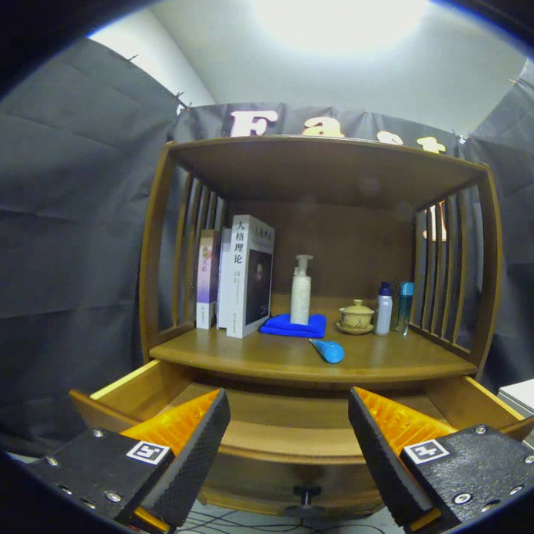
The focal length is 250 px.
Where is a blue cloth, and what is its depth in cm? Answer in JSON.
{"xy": [279, 325], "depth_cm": 52.6}
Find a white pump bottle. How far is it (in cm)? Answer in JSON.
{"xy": [300, 281], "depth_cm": 55.6}
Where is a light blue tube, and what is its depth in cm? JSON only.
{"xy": [330, 350], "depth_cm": 36.8}
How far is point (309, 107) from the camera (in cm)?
110.0
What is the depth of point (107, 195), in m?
0.747
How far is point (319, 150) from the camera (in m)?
0.336
